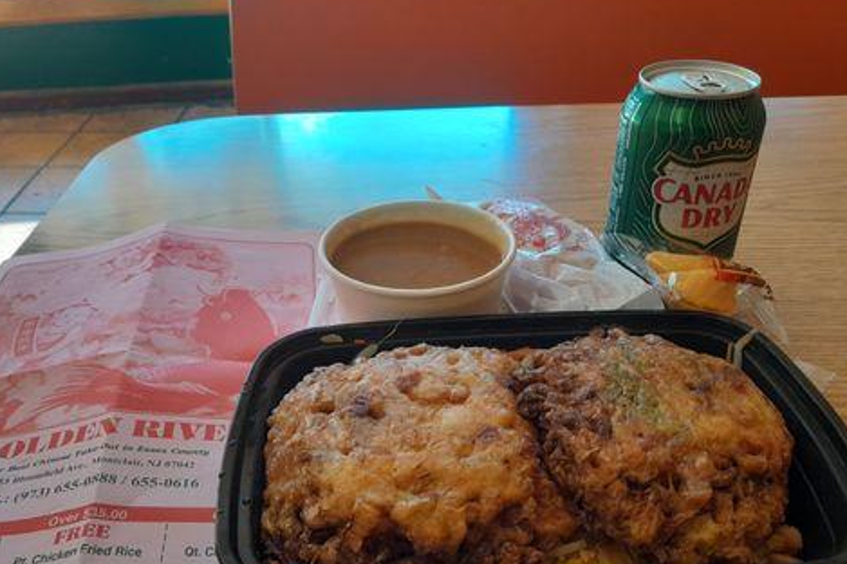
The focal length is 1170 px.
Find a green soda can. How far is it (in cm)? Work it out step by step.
Location: (685, 159)
Endpoints: (649, 252), (716, 62)
Size in pixels = √((716 - 649)² + (252 - 62)²) = 201 px
Actual size ≈ 9.0 cm
Distance from the camera = focal length · actual size / size in pixels = 1170 · 9.0 / 201 = 52.4 cm
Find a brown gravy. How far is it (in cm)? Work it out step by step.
Location: (414, 255)
Endpoints: (331, 255), (501, 255)
Size in pixels = 501 - 331 = 170 px
Actual size ≈ 7.9 cm
Distance from the camera = focal length · actual size / size in pixels = 1170 · 7.9 / 170 = 54.4 cm
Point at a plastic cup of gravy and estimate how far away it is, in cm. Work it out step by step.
Location: (418, 261)
Endpoints: (322, 263), (513, 257)
Size in pixels = √((513 - 322)² + (263 - 257)²) = 191 px
Actual size ≈ 8.9 cm
Distance from the camera = focal length · actual size / size in pixels = 1170 · 8.9 / 191 = 54.5 cm
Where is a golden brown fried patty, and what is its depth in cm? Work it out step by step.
Location: (407, 472)
Endpoints: (266, 469), (555, 487)
Size in pixels = √((555 - 266)² + (487 - 469)²) = 290 px
Actual size ≈ 10.5 cm
Distance from the camera = focal length · actual size / size in pixels = 1170 · 10.5 / 290 = 42.4 cm
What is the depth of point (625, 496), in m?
0.421
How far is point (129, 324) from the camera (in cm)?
58.7
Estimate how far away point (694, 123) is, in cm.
51.1
